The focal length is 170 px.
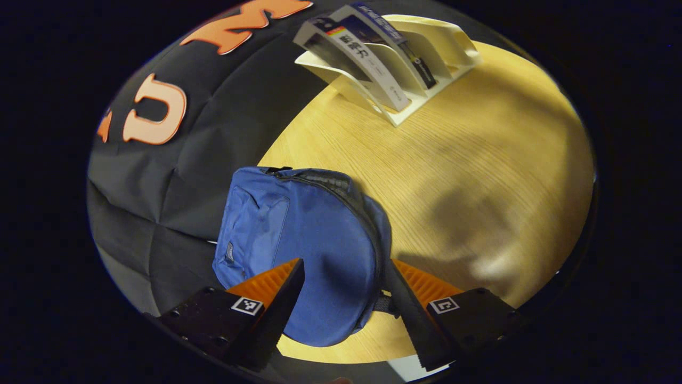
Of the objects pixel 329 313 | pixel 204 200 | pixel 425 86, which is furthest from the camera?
pixel 204 200

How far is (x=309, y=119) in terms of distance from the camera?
49.4cm

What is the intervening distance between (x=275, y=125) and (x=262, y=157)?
6.51 inches

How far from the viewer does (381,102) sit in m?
0.280

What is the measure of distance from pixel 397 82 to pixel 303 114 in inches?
15.43

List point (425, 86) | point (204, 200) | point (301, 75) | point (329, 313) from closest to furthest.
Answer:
1. point (329, 313)
2. point (425, 86)
3. point (301, 75)
4. point (204, 200)

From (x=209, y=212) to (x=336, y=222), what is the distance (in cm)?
74.2

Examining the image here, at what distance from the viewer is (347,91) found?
10.46 inches

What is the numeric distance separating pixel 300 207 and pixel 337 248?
0.088m

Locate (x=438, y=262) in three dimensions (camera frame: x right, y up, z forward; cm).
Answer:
(10.9, -8.3, 15.1)

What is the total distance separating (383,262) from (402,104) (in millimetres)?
277

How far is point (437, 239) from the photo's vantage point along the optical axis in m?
0.163

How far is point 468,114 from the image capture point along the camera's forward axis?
0.556 ft

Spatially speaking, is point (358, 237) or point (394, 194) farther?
point (394, 194)

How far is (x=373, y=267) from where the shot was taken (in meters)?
0.148

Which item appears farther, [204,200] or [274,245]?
[204,200]

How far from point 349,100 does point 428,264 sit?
41.3 cm

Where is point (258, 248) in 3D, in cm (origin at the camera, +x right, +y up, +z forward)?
(-13.9, -10.3, 25.6)

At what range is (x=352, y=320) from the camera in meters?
0.134

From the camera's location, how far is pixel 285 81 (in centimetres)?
43.7

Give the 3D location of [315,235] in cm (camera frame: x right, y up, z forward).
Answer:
(-2.9, -5.3, 19.5)

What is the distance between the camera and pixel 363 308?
0.139 m

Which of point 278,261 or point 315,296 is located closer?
point 315,296
